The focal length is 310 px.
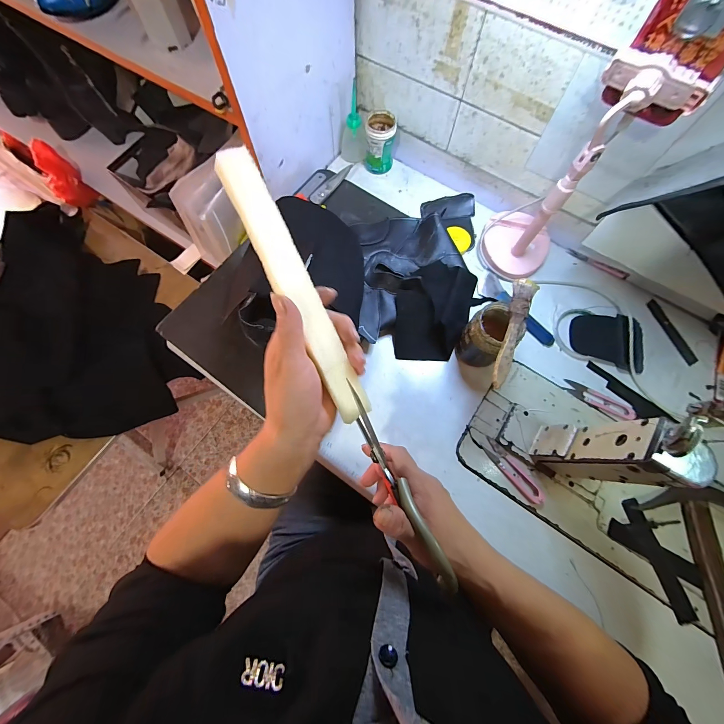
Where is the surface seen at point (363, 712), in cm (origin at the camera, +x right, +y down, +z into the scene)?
(0.1, 20.2, 17.7)

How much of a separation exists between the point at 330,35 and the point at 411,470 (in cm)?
58.8

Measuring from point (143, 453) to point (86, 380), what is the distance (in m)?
0.63

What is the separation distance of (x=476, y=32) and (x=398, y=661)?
666mm

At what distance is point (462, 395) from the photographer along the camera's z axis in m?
0.45

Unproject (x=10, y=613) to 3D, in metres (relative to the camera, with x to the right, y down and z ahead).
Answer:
(-1.172, 0.840, 1.021)

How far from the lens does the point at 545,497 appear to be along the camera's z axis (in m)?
0.40

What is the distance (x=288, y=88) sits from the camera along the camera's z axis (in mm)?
430

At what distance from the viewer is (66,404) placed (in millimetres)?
646

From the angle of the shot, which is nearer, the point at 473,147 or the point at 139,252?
the point at 473,147

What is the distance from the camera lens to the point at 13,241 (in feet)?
2.34

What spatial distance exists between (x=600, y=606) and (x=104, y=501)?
1.47m

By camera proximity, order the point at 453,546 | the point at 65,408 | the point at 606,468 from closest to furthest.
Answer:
the point at 453,546, the point at 606,468, the point at 65,408

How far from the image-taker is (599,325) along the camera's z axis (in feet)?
1.56

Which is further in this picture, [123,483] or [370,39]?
[123,483]

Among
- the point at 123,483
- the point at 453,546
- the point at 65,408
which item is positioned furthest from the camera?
the point at 123,483

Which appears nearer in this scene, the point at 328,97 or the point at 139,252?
the point at 328,97

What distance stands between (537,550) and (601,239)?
47.7 centimetres

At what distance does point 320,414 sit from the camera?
0.794ft

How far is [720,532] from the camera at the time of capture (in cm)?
38.1

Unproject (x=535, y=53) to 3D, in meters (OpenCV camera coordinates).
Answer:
(0.215, -0.382, 0.379)

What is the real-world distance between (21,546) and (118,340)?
103.1 centimetres

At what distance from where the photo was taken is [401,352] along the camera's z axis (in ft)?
1.53
